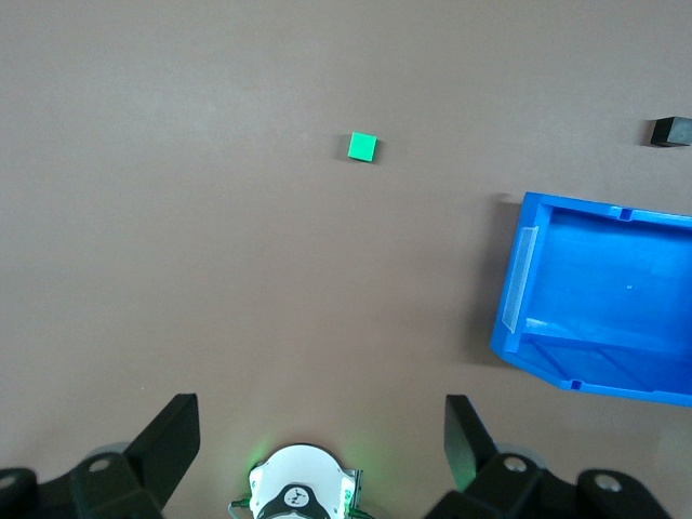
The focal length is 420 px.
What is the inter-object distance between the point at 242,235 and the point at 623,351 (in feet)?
2.067

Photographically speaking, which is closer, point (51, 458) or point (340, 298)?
point (340, 298)

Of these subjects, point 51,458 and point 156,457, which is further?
point 51,458

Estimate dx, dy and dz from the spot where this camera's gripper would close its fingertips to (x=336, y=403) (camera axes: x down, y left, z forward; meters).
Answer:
(0.178, 0.010, 0.555)

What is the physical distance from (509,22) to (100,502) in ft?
2.263

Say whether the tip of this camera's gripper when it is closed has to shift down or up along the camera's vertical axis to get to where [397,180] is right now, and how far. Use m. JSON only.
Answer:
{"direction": "up", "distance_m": 0.190}

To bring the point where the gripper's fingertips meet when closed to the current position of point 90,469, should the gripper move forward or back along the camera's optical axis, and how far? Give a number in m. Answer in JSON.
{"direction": "back", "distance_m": 0.061}

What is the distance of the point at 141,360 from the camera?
0.715 m

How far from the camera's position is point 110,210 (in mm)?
661

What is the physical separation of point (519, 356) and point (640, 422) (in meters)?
0.305

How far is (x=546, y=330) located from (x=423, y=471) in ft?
1.083

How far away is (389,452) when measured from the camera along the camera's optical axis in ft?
2.413

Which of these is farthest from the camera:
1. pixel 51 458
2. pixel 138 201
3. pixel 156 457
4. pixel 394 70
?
pixel 51 458

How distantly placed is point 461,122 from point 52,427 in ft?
2.861

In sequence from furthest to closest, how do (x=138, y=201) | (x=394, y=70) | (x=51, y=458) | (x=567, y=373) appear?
(x=51, y=458)
(x=138, y=201)
(x=394, y=70)
(x=567, y=373)

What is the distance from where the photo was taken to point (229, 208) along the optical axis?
25.75 inches

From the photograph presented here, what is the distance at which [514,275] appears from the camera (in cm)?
61.5

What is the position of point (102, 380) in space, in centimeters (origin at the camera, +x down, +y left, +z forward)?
(20.2, 43.0, 72.5)

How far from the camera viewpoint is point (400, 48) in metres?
0.597

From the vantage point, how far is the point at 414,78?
605mm

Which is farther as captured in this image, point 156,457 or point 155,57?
point 155,57

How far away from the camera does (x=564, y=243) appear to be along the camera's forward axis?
2.103 feet

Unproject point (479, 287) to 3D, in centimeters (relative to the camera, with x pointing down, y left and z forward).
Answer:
(3.6, -20.8, 66.7)

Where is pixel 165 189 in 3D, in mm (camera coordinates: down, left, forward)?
(-116, 285, 651)

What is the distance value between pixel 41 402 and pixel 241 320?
15.84 inches

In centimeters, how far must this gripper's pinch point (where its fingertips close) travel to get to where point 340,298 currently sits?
51.5

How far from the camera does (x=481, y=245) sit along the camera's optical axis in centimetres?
65.3
